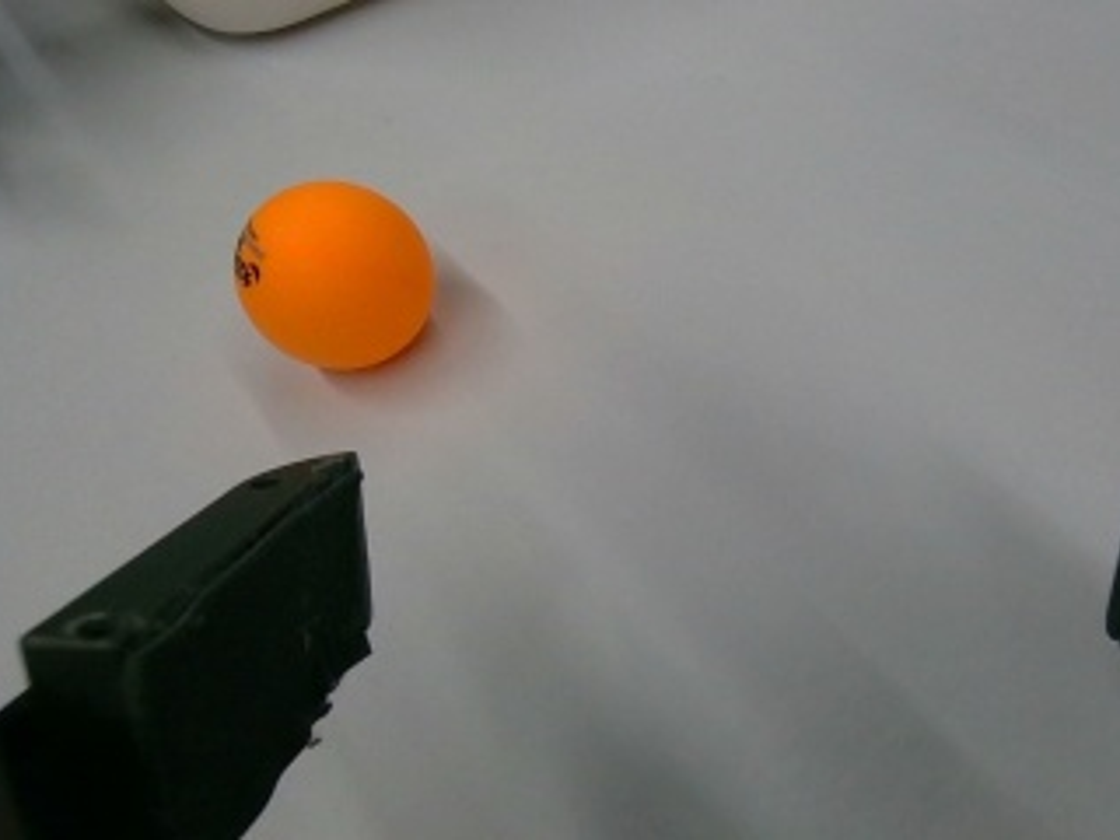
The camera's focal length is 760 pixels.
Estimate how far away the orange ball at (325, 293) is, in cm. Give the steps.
True span ≈ 3.8 cm
Opposite edges: (294, 356), (375, 193)
Apparent span = √((375 - 294)² + (356 - 193)²) = 182 px
Depth = focal length · true span / apparent span = 760 · 3.8 / 182 = 15.9 cm
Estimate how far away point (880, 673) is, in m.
0.127
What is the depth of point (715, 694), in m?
0.127
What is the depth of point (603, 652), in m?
0.133
